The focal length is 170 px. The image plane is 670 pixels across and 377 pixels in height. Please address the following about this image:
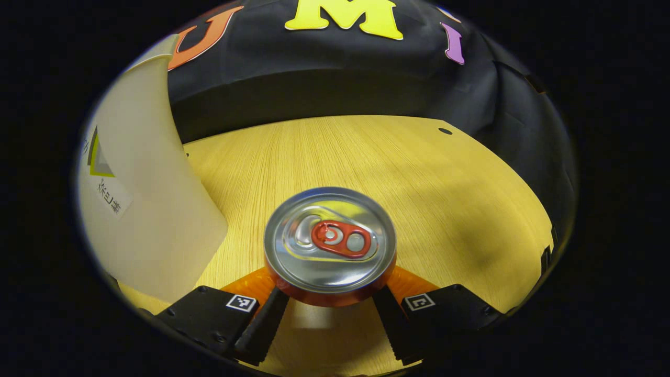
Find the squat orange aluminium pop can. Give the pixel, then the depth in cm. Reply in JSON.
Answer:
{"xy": [330, 246], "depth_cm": 8.2}

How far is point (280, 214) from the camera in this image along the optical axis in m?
0.089

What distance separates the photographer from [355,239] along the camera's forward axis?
0.084 metres

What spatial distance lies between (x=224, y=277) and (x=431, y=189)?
29.6cm

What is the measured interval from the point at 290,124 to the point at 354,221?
1.313 ft

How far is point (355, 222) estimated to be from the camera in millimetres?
89

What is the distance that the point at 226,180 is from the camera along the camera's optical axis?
0.797 feet

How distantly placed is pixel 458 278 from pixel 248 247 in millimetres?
232

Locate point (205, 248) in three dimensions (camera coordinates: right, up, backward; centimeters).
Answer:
(-14.4, -7.1, -13.7)

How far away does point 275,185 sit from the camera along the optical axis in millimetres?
231

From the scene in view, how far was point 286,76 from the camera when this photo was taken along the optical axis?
308 mm

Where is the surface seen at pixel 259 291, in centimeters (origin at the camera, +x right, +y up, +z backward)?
(-4.7, -7.2, -8.2)

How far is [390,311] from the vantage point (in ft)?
0.216

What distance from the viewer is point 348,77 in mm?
349

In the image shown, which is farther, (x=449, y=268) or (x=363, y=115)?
(x=363, y=115)

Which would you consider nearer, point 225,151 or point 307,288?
point 307,288

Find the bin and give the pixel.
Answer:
(141, 209)

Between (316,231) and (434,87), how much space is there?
25.81 inches

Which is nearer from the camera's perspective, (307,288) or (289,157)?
(307,288)
